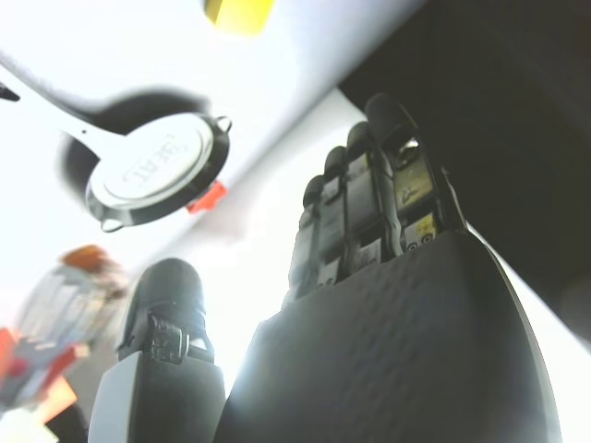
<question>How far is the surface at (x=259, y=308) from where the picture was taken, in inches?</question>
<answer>20.7 in</answer>
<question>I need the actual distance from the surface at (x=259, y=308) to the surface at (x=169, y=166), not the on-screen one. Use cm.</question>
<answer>27.8 cm</answer>
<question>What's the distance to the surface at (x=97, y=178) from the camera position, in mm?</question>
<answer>284 mm</answer>
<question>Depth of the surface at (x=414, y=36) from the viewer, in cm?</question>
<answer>53.9 cm</answer>
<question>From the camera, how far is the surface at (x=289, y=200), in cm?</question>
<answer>52.8 cm</answer>
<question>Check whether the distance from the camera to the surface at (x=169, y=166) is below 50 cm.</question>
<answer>yes</answer>
